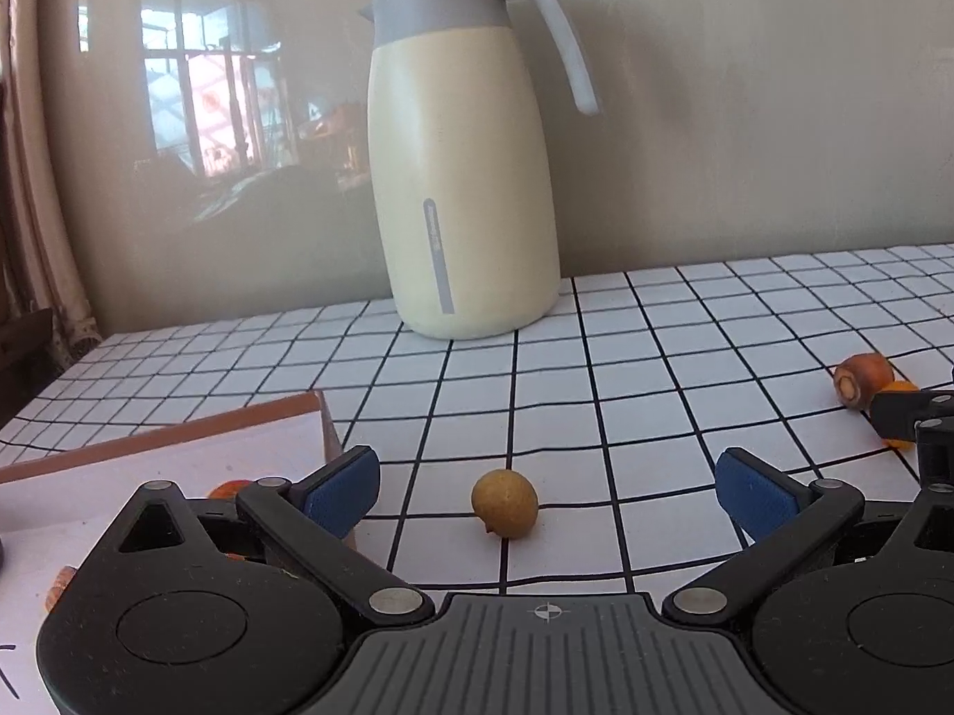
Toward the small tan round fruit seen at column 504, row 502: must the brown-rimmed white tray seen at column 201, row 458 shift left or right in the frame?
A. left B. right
B
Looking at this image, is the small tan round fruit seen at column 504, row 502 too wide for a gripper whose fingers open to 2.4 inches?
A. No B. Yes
A
